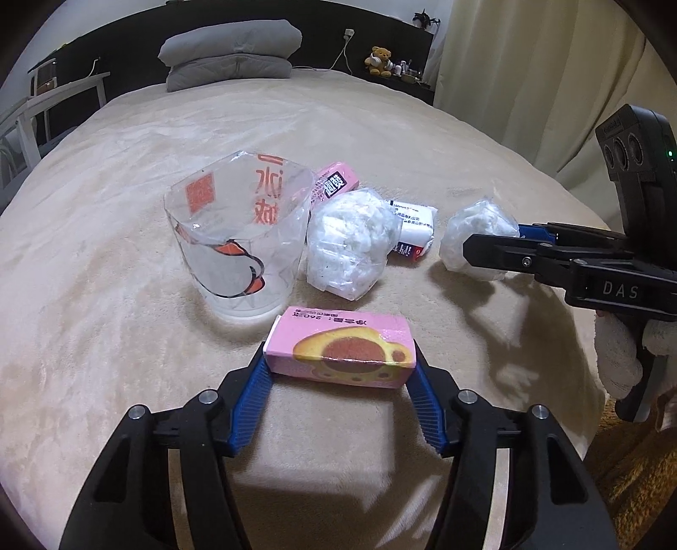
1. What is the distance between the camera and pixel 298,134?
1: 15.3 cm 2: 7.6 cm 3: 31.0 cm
3
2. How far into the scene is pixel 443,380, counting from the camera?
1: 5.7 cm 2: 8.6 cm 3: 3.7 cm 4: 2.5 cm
2
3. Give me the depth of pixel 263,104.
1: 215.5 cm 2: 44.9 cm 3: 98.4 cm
2
